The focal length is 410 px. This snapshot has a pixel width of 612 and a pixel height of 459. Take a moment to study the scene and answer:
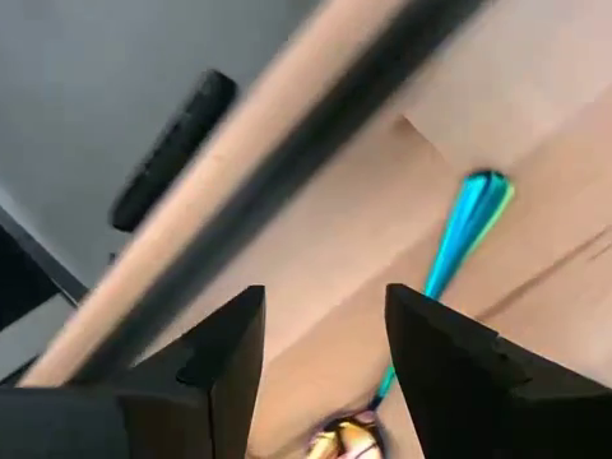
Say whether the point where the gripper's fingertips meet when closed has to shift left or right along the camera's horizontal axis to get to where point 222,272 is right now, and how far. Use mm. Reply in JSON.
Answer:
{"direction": "left", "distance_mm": 49}

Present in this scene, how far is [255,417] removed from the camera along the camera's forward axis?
24.0 centimetres

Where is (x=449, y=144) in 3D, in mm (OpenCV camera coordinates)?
(57, -34, 166)

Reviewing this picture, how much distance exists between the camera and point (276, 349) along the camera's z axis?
0.220m

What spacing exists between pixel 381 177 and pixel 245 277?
0.277 feet

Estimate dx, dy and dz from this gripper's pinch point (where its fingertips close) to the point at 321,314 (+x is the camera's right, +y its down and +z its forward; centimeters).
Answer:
(0.1, 2.2, 9.5)

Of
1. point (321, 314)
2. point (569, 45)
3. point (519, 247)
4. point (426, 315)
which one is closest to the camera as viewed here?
point (426, 315)

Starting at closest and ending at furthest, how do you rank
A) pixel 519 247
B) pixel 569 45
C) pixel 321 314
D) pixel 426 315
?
pixel 426 315 < pixel 569 45 < pixel 519 247 < pixel 321 314

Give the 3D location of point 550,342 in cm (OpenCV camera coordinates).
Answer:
(10.7, 5.0, 18.3)

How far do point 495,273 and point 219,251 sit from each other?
0.126 m

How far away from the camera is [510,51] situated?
151 millimetres

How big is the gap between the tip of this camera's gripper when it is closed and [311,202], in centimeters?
8.4

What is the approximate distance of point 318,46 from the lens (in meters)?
0.151

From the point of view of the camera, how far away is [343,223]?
18.7 centimetres

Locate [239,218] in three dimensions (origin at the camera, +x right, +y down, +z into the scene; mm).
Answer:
(-31, -5, 192)

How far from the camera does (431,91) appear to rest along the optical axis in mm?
161

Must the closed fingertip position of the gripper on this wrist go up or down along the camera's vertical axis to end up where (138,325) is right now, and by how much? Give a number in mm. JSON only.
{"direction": "down", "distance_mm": 34}

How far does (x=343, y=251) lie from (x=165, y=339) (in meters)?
0.123

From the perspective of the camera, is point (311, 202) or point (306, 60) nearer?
point (306, 60)

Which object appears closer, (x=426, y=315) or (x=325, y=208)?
(x=426, y=315)

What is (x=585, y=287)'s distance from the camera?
172 mm

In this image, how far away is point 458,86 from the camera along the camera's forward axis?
0.158 metres

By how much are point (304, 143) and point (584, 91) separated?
0.103 meters

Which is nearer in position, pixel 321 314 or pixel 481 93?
pixel 481 93

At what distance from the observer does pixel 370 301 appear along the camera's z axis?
0.645ft

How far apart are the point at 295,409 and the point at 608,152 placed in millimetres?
190

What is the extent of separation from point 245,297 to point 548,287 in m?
0.141
